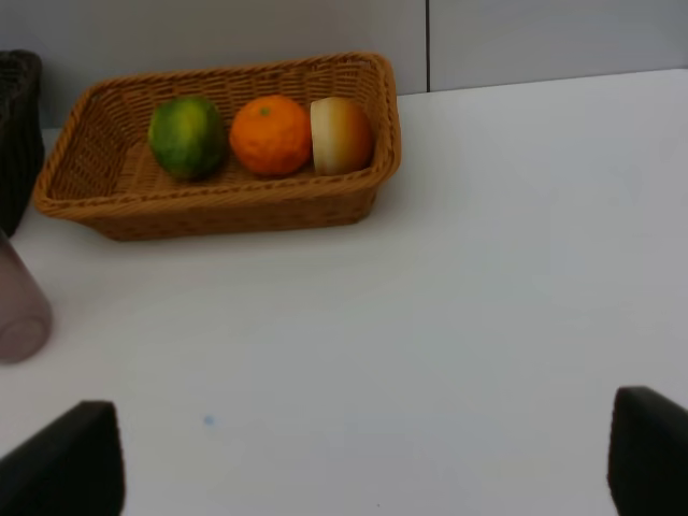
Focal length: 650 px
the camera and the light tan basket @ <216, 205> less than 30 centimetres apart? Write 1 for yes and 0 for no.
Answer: 0
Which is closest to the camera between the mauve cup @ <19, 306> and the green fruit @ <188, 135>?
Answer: mauve cup
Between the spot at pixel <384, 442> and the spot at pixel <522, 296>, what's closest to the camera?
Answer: spot at pixel <384, 442>
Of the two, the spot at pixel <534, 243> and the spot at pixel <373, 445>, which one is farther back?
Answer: spot at pixel <534, 243>
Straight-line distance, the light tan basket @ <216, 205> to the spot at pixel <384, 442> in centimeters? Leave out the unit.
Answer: 19.2
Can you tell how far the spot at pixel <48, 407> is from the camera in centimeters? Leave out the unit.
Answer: 40.7
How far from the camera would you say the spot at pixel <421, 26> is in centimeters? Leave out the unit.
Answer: 55.7
